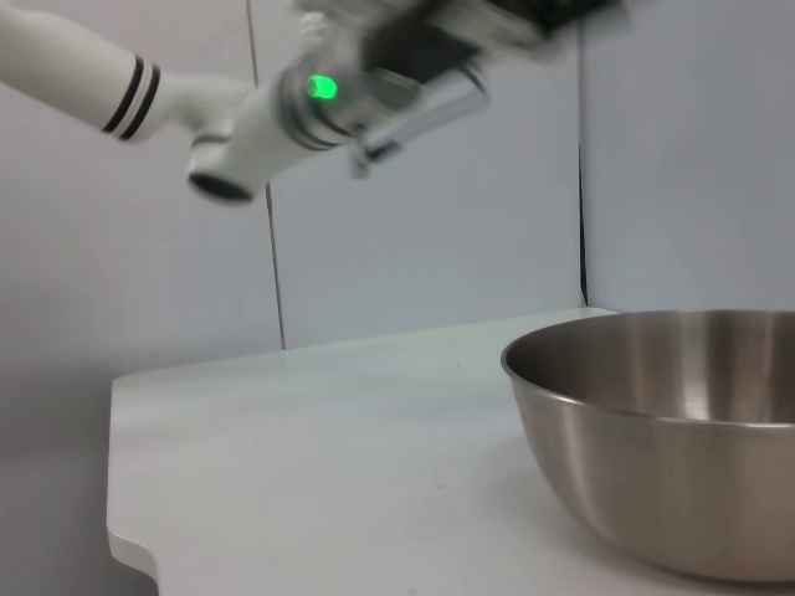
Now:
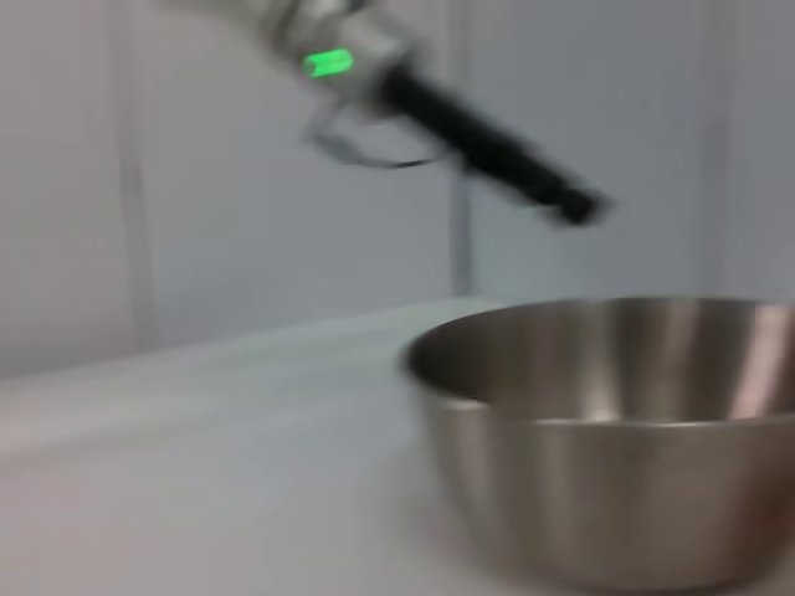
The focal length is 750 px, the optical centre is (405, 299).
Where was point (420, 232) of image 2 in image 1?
[535, 245]
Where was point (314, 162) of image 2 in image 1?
[433, 175]
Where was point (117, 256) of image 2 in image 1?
[247, 263]
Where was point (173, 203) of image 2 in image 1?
[299, 214]
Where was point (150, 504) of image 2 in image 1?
[281, 500]
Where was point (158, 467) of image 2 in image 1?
[286, 465]
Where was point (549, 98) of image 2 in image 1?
[675, 111]
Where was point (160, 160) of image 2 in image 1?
[289, 174]
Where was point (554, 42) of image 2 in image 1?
[682, 54]
